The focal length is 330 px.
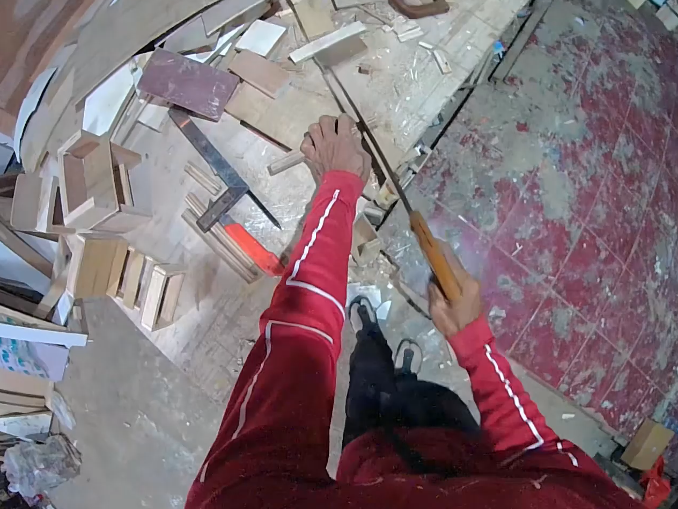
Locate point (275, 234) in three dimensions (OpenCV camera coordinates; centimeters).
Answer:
(-10.9, -3.4, 56.3)

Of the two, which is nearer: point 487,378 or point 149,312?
point 487,378

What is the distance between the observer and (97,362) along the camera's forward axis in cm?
136.3

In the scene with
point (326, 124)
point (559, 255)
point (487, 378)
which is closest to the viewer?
point (487, 378)

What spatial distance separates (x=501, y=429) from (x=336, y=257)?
1.027ft

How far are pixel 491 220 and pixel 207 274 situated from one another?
3.148 ft

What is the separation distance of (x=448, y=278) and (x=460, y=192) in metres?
0.80

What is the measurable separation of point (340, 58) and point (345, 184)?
0.875ft

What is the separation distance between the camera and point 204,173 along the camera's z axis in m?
0.56

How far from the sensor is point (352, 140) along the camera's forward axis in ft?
1.59

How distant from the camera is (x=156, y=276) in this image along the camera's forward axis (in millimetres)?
503

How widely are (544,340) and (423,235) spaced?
1.00 m

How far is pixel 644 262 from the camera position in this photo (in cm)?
102.2

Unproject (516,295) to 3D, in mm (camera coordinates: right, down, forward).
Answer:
(652, 157, 1086)

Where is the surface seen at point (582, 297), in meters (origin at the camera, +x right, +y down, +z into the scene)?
(0.972, 0.182, 1.057)

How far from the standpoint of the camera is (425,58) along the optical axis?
52.7cm

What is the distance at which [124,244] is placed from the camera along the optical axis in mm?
549

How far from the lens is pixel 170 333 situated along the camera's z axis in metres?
0.58

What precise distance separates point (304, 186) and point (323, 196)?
0.11 m

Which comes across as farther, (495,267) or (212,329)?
(495,267)

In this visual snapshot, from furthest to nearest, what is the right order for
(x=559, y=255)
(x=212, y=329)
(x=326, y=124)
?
(x=559, y=255)
(x=212, y=329)
(x=326, y=124)

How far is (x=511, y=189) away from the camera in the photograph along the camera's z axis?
1.09 meters
